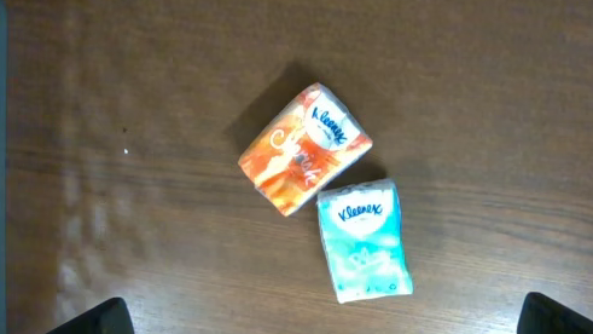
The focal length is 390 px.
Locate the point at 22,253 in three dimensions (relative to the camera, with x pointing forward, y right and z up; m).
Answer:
(0.327, -0.218, -0.069)

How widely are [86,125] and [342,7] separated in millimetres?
203

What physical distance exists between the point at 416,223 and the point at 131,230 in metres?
0.21

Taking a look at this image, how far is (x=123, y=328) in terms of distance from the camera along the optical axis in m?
0.10

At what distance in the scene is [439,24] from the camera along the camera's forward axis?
0.823 ft

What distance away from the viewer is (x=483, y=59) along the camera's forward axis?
24.9 cm

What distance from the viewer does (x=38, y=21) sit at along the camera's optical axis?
29.4 cm

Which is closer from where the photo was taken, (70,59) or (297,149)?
(297,149)

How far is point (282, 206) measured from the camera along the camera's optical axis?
260 mm

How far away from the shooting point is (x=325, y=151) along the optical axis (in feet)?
0.82

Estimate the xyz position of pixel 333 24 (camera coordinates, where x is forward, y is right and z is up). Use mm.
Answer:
(262, 25, 94)

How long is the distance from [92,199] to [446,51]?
0.28m

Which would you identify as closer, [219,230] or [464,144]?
[464,144]

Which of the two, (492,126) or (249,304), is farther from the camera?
(249,304)

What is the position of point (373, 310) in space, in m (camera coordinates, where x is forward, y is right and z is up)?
(0.288, 0.059, -0.108)

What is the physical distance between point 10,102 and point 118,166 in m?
0.09

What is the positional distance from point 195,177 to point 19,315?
19.8 cm

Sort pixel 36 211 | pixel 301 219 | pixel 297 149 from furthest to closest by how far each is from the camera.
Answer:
pixel 36 211
pixel 301 219
pixel 297 149

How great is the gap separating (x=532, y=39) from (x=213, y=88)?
0.21 meters

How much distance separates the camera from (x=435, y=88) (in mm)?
257

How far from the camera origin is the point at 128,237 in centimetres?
31.1

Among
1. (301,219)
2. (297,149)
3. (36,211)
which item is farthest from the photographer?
(36,211)

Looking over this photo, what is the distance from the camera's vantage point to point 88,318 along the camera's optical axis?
8.3 cm
